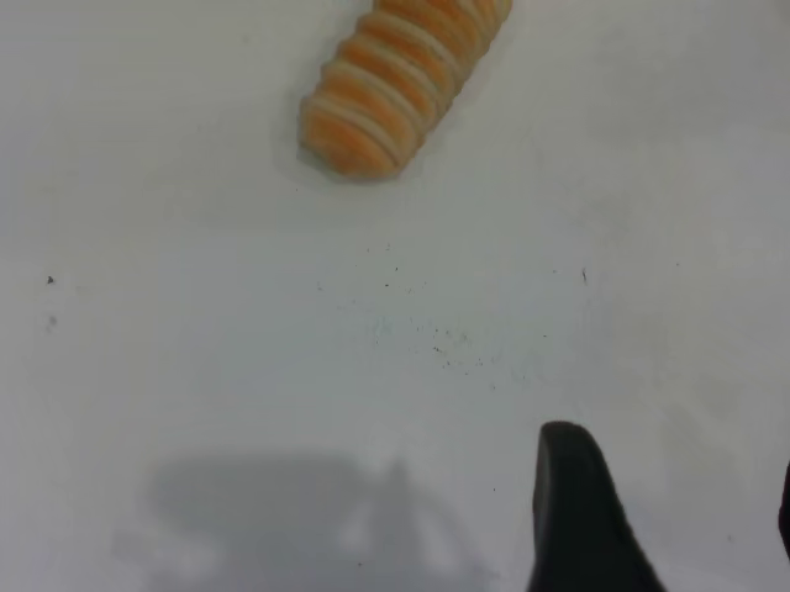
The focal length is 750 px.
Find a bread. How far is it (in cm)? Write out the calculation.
Location: (390, 80)
Edges: (353, 34), (450, 104)
Apparent size = √((450 − 353)² + (104 − 34)²) = 120 px
Physical size ≈ 6.1 cm
Depth = focal length × physical size ÷ apparent size = 750 × 6.1 ÷ 120 = 38.1 cm
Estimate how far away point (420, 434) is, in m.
0.377
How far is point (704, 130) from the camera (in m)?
0.437
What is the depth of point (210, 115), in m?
0.399
